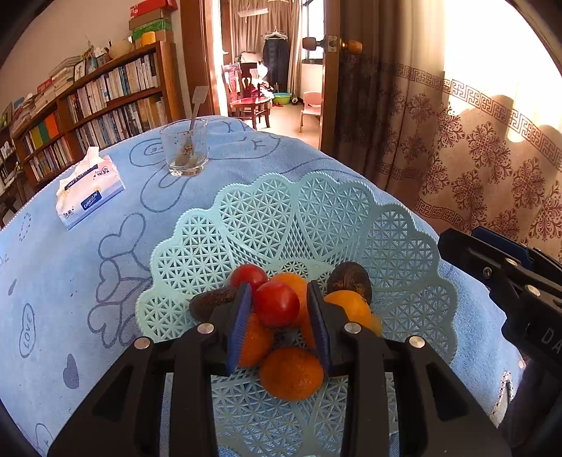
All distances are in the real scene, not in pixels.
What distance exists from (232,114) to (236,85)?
0.408 meters

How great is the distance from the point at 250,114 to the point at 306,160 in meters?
2.354

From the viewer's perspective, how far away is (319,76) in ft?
9.546

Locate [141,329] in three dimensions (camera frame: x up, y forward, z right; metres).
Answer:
(-0.059, 0.102, -0.083)

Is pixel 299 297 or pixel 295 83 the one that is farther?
pixel 295 83

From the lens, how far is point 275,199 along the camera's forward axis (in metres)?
0.193

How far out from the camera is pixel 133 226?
22.4 centimetres

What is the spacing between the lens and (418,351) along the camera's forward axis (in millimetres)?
57

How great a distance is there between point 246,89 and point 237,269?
3.068 metres

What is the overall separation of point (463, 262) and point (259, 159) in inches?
11.31

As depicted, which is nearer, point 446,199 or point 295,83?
point 446,199

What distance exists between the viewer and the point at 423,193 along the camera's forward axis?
56.5cm

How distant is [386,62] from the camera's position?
59.7 centimetres

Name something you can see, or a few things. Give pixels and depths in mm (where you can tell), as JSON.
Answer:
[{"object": "dark fruit", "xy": [351, 281], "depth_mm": 146}, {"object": "mint lattice basket", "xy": [225, 246], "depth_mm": 180}, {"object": "red tomato", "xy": [276, 303], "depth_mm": 113}, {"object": "drinking glass", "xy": [184, 148]}, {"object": "tissue pack", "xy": [88, 190]}]

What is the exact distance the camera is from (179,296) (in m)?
0.141

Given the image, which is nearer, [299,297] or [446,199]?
[299,297]

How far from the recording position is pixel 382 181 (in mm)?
809

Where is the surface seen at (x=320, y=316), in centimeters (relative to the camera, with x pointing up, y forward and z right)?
(-3.7, 8.7, 1.8)
